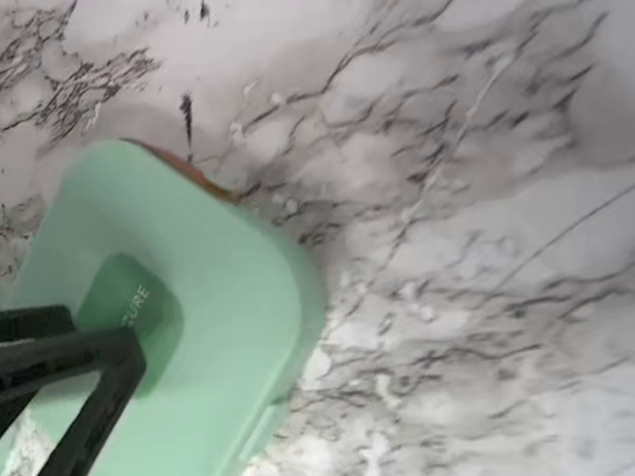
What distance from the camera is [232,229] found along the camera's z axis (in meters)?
0.200

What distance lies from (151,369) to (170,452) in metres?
0.026

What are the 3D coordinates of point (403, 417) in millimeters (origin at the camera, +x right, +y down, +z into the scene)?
(23, 51, 209)

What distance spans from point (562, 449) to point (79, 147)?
0.655ft

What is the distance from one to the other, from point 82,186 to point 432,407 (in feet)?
0.456

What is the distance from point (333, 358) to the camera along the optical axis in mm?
215

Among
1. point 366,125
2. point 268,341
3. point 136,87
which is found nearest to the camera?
point 268,341

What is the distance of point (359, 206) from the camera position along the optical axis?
0.708ft

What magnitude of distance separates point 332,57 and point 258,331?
95mm

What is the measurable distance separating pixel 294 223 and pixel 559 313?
0.080m

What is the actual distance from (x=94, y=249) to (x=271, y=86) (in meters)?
0.089

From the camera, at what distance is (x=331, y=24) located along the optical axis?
0.222 m

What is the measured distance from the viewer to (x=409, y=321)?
0.688ft

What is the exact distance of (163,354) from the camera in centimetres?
20.4

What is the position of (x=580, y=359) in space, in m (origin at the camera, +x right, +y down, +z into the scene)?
(0.067, 0.030, 0.197)

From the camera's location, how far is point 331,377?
0.707 feet

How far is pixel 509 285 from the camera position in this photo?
20.3cm

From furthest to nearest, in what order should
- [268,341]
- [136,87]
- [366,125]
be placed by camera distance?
[136,87], [366,125], [268,341]

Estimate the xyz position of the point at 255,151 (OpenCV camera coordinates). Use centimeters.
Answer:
(-2.4, -3.1, 22.7)

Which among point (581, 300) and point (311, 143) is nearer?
point (581, 300)

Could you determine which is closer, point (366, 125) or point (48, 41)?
point (366, 125)

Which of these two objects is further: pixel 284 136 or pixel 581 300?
pixel 284 136

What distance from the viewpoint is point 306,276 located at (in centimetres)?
20.3
